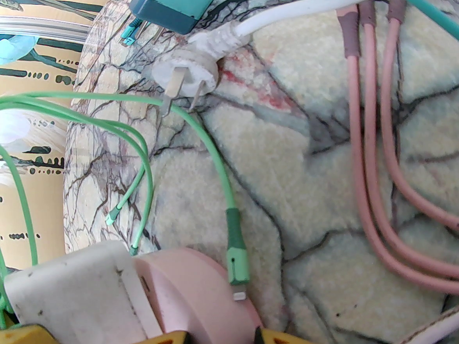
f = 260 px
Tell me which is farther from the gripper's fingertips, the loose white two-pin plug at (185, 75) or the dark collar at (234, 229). the loose white two-pin plug
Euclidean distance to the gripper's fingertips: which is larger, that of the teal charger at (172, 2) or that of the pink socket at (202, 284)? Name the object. the teal charger
